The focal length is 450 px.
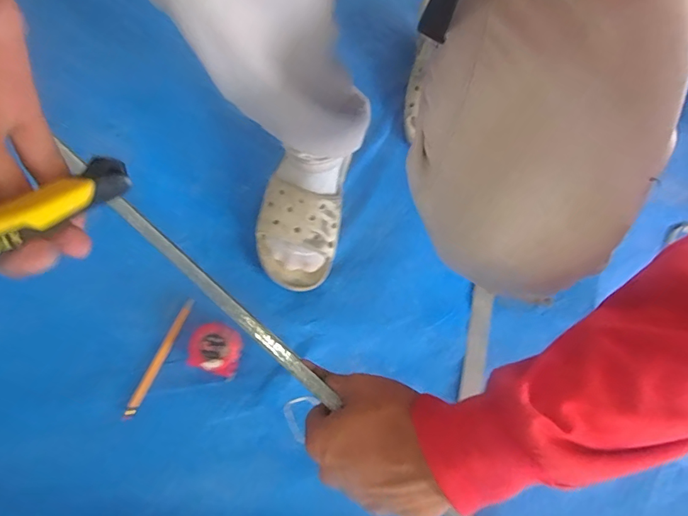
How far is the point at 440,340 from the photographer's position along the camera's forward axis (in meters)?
0.604

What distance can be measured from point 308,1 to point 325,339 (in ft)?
1.299

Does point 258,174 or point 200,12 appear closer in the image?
point 200,12

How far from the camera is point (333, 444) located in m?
0.283

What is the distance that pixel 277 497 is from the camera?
0.529 meters

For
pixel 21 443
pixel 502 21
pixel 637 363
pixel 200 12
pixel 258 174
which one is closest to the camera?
pixel 637 363

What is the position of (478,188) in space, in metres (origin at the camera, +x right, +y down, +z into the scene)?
(0.078, -0.041, 0.276)

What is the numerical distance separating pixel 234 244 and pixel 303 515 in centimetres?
36.3

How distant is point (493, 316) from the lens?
24.50 inches

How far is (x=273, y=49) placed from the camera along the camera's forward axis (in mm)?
330

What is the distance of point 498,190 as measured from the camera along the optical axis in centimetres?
27.1

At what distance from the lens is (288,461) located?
0.546m

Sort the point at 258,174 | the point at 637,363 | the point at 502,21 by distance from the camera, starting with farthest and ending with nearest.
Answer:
the point at 258,174 > the point at 502,21 > the point at 637,363

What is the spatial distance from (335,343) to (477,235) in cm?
35.4

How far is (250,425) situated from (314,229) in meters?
0.265

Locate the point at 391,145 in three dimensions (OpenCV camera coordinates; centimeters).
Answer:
(6.9, -16.9, 69.0)

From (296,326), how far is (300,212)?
15.3 centimetres

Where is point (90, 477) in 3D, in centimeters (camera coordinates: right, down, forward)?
(-31.3, 27.1, 51.1)

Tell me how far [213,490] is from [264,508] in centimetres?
6.6

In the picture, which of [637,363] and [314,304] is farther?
[314,304]

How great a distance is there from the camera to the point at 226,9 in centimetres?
27.6

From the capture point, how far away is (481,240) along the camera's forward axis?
275 mm

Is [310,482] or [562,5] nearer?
[562,5]
